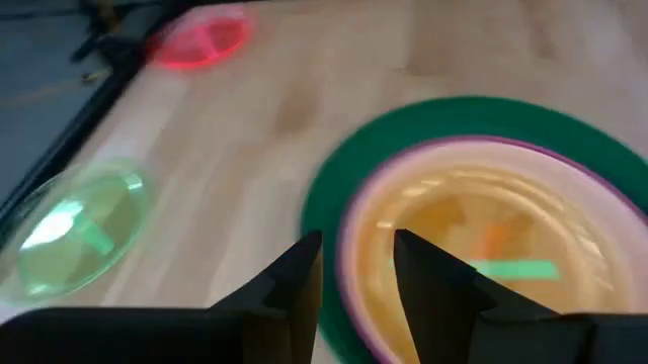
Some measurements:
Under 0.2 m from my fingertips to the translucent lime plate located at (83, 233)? no
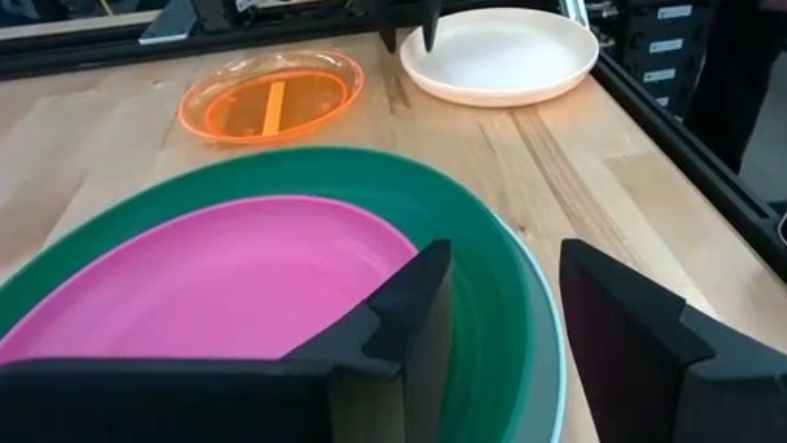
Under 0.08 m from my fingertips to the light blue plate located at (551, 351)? no
